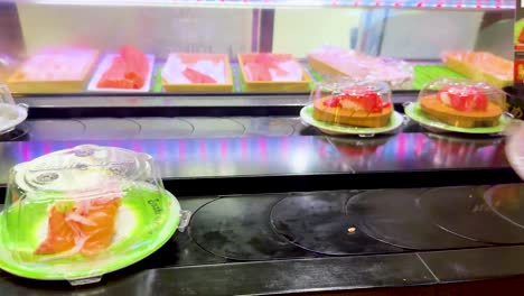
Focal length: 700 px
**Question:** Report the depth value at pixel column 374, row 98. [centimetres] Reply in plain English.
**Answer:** Around 99.8 cm.

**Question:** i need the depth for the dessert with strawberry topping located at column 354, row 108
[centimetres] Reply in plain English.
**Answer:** Around 99.0 cm.

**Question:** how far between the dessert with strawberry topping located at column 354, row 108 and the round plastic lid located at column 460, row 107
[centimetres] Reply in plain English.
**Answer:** It comes to 16.0 cm.

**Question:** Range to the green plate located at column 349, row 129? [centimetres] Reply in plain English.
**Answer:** Maybe 98.1 cm.

